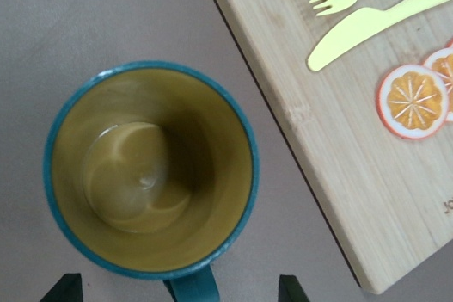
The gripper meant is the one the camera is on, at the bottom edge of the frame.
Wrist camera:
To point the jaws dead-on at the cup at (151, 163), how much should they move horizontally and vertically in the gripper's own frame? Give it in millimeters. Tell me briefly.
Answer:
Move the gripper 21mm left and 60mm up.
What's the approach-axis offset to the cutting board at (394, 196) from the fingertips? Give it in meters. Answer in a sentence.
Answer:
The axial distance from the jaws to the cutting board at (394, 196) is 0.084m.
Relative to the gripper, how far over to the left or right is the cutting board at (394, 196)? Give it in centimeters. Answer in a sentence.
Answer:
The off-center distance of the cutting board at (394, 196) from the gripper centerline is 15.3cm right.
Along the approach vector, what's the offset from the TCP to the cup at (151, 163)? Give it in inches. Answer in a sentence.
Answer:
Along the tool axis, the cup at (151, 163) sits beyond the tool tip by 2.1in.
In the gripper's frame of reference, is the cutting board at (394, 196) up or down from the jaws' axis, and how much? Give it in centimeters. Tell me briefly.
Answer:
It's 3.4cm up.
